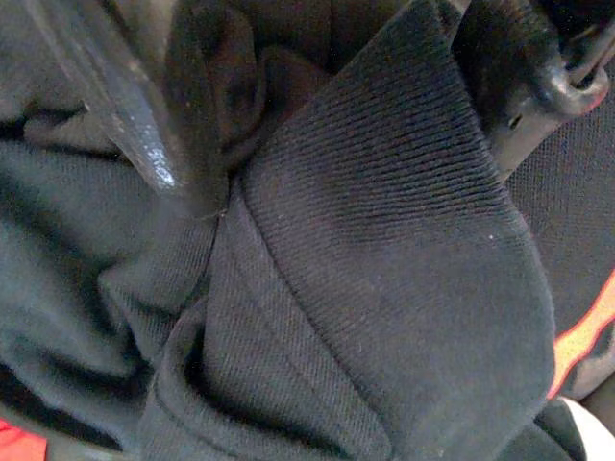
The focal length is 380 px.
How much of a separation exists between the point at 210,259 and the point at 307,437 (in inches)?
1.80

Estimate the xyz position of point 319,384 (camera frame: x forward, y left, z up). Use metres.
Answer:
(0.078, -0.003, -0.030)

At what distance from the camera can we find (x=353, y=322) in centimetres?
7.7

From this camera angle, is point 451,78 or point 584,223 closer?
point 451,78

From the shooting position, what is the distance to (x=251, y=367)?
8.2 cm

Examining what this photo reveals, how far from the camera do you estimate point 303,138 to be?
75 millimetres

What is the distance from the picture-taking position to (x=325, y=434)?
0.082m

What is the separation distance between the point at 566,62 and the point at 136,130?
6.5 cm

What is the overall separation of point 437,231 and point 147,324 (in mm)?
77

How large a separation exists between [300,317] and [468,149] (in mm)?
44

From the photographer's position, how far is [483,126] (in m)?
0.068

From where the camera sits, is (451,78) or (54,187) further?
(54,187)

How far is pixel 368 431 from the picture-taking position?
0.272 ft

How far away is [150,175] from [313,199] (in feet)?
0.101

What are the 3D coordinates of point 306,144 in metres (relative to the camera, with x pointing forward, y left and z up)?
(0.076, 0.000, 0.018)

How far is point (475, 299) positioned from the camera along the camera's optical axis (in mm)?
75

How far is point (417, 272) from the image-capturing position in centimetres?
7.5

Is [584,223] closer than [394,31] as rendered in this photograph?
No

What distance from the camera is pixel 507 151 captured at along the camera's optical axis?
0.236 ft

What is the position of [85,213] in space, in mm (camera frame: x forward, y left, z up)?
(92, 53, 6)
